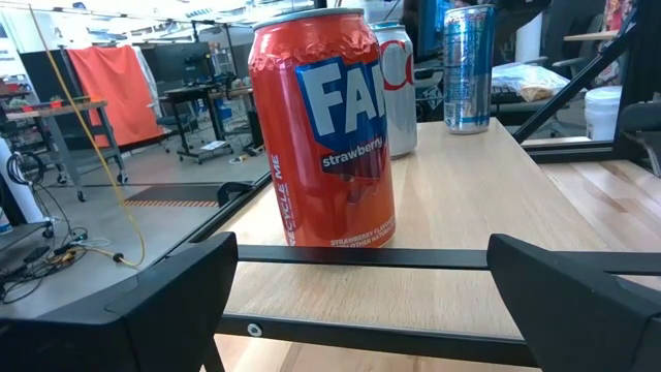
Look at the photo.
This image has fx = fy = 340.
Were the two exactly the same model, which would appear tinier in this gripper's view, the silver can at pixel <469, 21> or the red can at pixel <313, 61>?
The silver can.
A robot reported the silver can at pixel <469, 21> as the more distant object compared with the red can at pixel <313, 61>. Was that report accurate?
Yes.
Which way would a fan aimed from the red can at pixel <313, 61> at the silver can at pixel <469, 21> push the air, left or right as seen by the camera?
Right.
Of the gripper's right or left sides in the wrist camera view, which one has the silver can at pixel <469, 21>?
Right.
